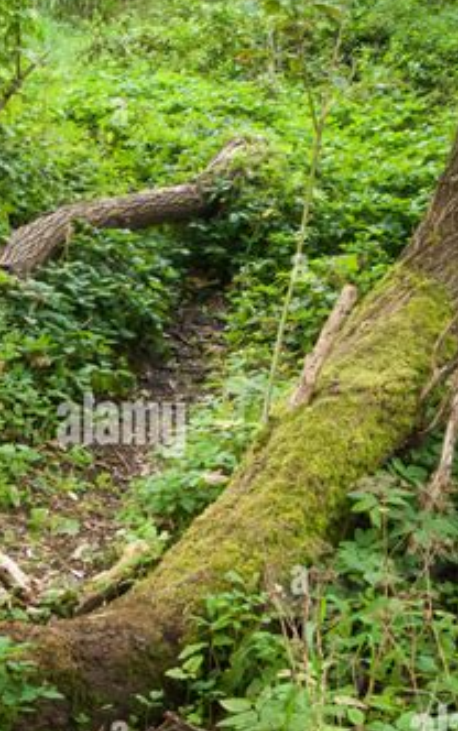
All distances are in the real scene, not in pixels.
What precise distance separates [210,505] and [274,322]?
2766 mm

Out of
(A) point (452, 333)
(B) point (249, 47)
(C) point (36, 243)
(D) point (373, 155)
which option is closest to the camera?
(A) point (452, 333)

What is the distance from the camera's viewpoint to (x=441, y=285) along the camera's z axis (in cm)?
607

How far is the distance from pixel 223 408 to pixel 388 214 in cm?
312

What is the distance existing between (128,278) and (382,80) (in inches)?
195

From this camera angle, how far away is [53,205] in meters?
8.78

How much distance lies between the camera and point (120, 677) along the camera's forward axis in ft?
12.5

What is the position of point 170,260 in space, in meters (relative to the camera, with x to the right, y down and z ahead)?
(-0.39, -0.69, 8.43)

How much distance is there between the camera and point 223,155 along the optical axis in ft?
31.1

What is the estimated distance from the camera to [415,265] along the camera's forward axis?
20.5 ft

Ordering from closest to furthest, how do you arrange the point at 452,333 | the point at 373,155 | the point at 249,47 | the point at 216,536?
the point at 216,536, the point at 452,333, the point at 373,155, the point at 249,47

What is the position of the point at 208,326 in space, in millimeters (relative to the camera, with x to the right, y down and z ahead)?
(-136, -239, 7973)

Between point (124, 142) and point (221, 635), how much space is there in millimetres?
7311

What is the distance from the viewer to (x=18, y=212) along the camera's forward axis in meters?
8.46

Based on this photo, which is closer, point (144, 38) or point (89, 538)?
point (89, 538)

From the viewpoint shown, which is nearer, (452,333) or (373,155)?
(452,333)

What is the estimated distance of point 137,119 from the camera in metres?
11.1

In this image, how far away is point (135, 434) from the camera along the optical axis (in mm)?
6430

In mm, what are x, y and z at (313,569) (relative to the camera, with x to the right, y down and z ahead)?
(273, 656, 4015)

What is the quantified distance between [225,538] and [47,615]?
0.69 metres

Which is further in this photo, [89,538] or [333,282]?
[333,282]

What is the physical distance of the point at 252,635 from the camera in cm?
378

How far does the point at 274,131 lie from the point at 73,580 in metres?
6.89
